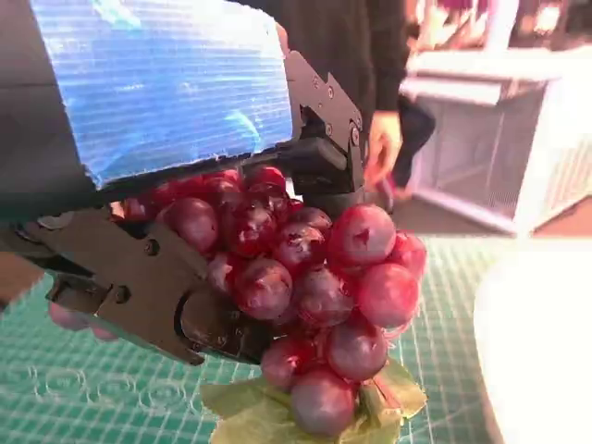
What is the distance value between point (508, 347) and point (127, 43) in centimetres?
21.7

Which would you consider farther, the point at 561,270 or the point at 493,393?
the point at 561,270

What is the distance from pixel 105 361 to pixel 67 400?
2.8cm

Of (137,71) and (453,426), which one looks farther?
(453,426)

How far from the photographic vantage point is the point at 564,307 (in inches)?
8.23

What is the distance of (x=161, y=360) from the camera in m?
0.221

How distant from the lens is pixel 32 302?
27.7 centimetres

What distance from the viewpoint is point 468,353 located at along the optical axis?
21.4 cm

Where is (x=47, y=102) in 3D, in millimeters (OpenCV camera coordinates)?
(-34, -17, 49)

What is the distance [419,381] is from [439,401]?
1.5cm

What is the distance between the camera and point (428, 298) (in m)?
0.258

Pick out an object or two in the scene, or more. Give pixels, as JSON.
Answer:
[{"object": "grapes", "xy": [314, 277]}]

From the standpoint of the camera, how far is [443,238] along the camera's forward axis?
0.329 meters

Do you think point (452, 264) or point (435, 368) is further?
point (452, 264)

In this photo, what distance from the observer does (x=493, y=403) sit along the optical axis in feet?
0.434

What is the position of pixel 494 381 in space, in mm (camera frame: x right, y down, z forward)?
(76, 60, 137)

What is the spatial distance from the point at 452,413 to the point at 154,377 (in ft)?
0.538

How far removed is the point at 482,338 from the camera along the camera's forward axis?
152mm
